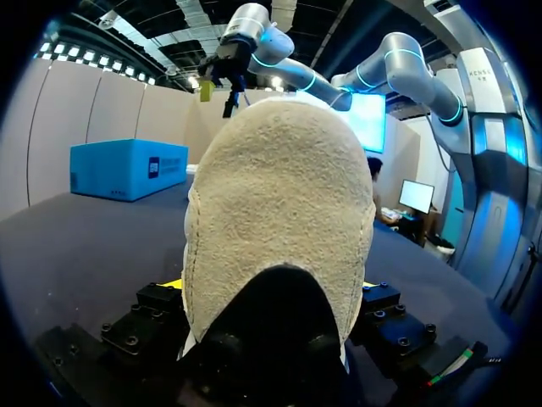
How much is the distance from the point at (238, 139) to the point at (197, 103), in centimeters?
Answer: approx. 284.0 centimeters
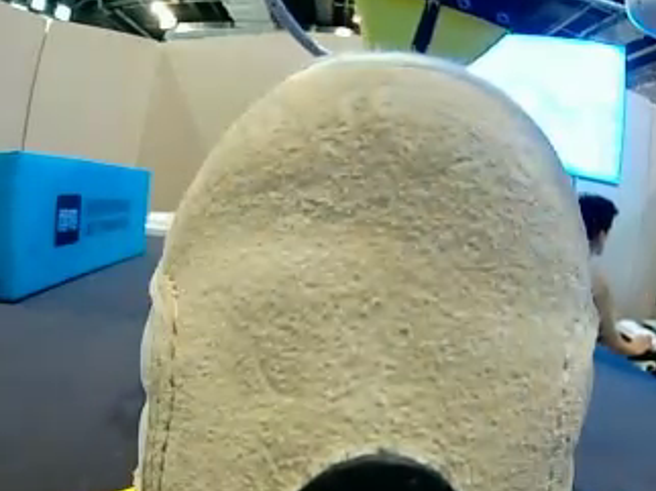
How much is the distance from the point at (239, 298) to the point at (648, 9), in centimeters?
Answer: approx. 48.6 centimeters
